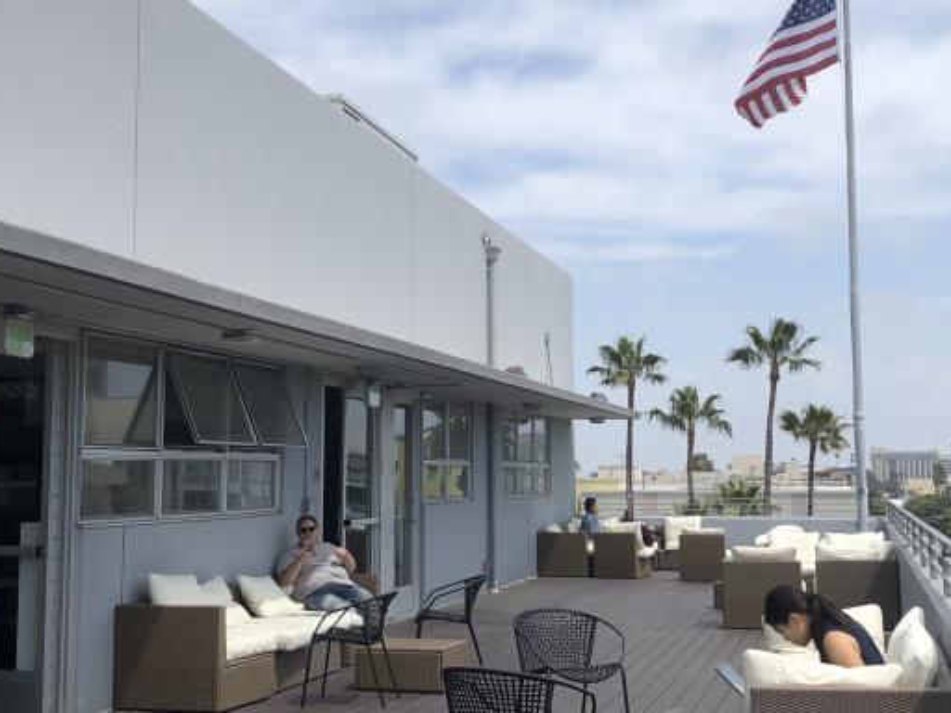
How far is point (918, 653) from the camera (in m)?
5.453
